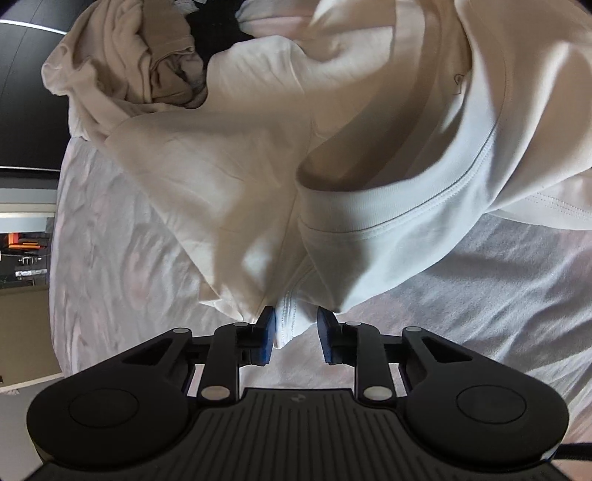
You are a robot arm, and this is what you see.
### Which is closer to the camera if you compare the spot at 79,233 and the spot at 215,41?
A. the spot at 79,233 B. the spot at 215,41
B

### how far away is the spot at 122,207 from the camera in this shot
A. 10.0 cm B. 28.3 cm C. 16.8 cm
B

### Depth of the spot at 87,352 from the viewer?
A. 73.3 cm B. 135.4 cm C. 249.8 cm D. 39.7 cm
D

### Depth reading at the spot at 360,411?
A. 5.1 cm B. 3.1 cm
A

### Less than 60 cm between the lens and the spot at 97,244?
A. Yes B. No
A

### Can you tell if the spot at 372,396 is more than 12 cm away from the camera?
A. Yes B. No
B

